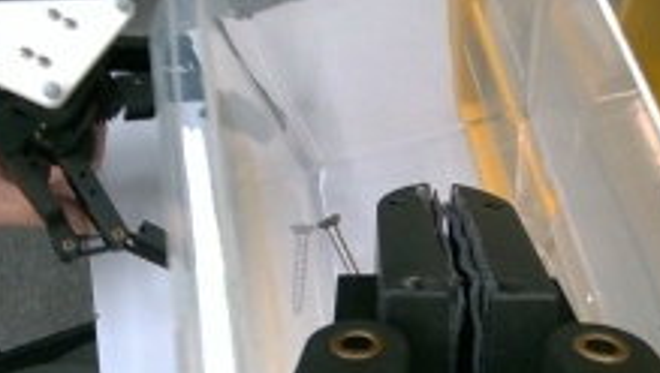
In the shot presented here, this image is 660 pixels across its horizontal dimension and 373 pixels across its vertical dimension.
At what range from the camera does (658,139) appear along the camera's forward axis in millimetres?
104

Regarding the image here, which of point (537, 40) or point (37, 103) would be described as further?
point (37, 103)

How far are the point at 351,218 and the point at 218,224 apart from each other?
1.032 feet

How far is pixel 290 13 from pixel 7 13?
0.182m

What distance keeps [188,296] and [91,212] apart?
0.238m

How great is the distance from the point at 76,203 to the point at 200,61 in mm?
241

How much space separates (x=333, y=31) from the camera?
15.7cm

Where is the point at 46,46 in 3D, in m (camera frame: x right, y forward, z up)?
(-0.116, 0.278, 0.058)

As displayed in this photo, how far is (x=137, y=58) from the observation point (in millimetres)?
351

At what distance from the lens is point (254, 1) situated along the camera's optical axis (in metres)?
0.134

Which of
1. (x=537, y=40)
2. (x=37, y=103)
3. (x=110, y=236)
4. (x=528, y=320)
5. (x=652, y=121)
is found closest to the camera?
(x=528, y=320)

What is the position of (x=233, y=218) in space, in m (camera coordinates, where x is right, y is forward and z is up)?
(-0.016, 0.111, -0.005)

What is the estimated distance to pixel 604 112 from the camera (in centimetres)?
12.7

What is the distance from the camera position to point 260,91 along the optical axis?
0.152m

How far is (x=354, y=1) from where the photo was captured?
0.146 metres

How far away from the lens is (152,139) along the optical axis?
18.61 inches

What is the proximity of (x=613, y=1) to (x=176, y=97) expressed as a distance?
10.2cm

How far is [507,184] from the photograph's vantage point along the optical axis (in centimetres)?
37.3

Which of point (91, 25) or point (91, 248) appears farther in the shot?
point (91, 248)

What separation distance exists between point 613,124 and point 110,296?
1.206ft

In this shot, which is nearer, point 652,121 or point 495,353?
point 495,353

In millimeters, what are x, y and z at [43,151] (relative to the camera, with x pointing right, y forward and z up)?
(-138, 325, 17)

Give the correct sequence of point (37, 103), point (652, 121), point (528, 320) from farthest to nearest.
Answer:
point (37, 103), point (652, 121), point (528, 320)
